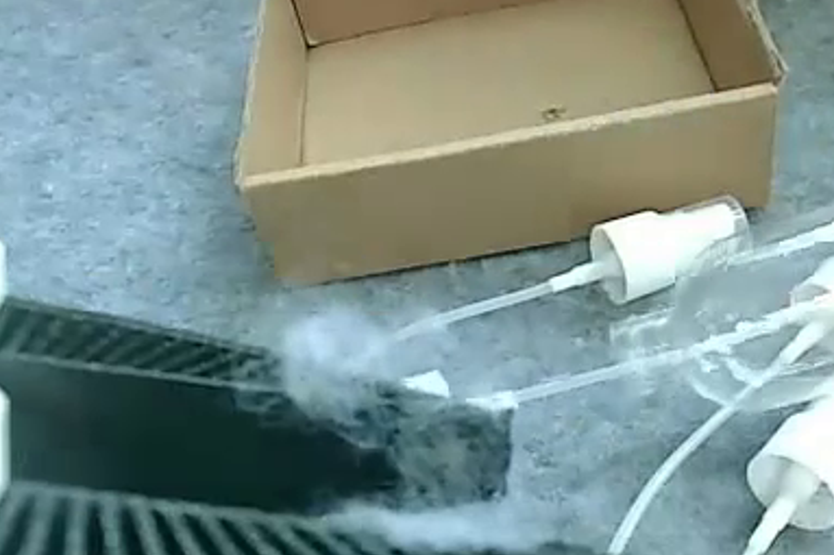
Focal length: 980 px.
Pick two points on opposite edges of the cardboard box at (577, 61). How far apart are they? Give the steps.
Physical size ≈ 15.5 cm
Edge pixels: (244, 122), (762, 28)
Size in the image = √((762 − 244)² + (122 − 28)²) = 526 px
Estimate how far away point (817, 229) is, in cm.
28.6
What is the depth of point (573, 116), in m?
0.337
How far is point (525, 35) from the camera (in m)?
0.373
